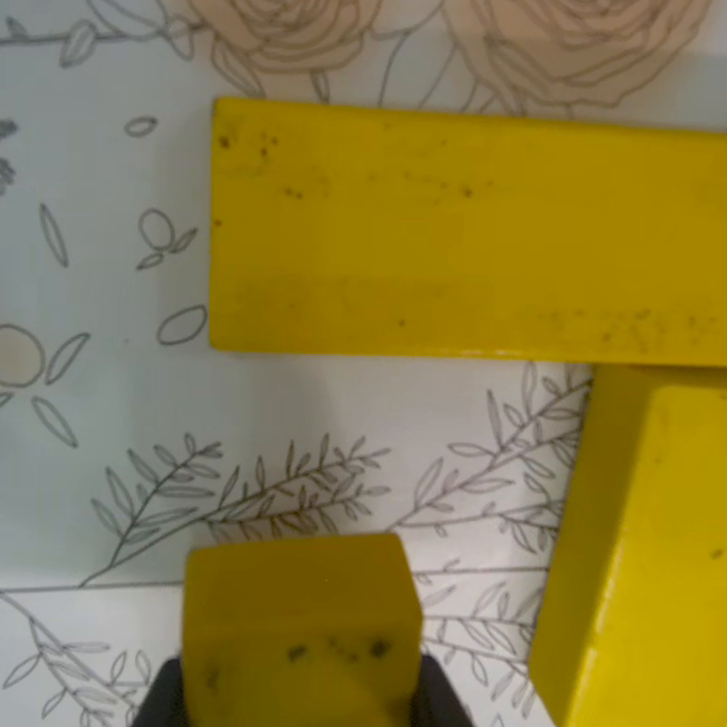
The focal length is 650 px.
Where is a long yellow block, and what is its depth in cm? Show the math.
Location: (302, 615)
Endpoints: (190, 726), (407, 709)
Size in pixels = √((407 - 190)² + (726 - 709)²) = 218 px
Actual size ≈ 2.8 cm
Depth = focal length × actual size / size in pixels = 650 × 2.8 / 218 = 8.3 cm
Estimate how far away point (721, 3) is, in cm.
9.1
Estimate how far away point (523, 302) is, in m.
0.086
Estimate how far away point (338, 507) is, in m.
0.108
